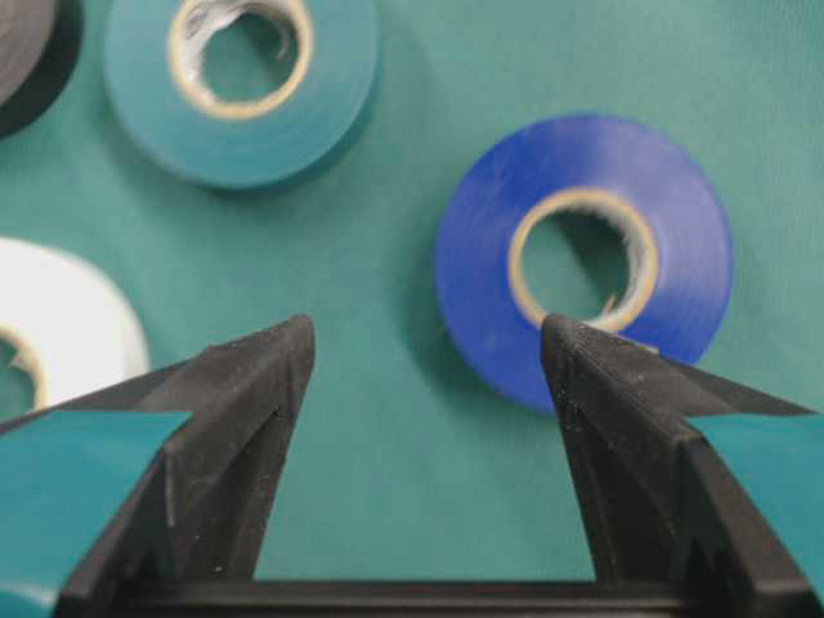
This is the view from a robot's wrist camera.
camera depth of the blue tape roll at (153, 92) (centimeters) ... 21
